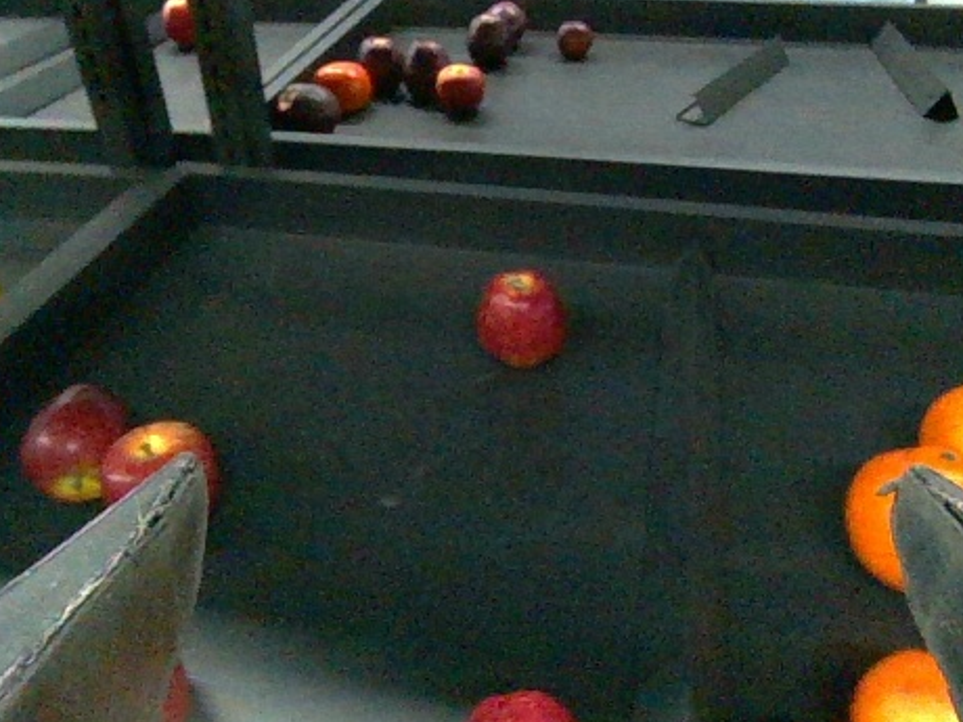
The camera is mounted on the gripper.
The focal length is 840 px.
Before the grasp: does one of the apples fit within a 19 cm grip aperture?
yes
